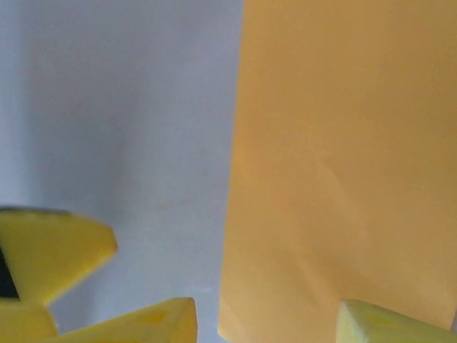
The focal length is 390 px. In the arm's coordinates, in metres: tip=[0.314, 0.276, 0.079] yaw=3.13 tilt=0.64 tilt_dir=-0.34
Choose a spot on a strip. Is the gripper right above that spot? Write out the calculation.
Strip: pixel (382, 121)
Going straight down, the gripper lands at: (368, 230)
Offset right in the image ~ 0.003 m
Offset up in the image ~ 0.042 m
Image right, in the arm's axes = (cos(yaw), sin(yaw)) = (cos(3.13), sin(3.13)) = (-1.000, 0.012)
Image up, in the arm's axes = (-sin(yaw), cos(yaw)) = (-0.012, -1.000)
Move = offset right * image right + offset up * image up = 0.003 * (-1.000, 0.012) + 0.042 * (-0.012, -1.000) = (-0.004, -0.042) m
Target = tip + move = (0.314, 0.276) + (-0.004, -0.042) = (0.310, 0.234) m
Distance to move = sqrt((-0.004)**2 + (-0.042)**2) = 0.042 m
Lined up (within 0.02 m)? 0.042 >= 0.02, so no
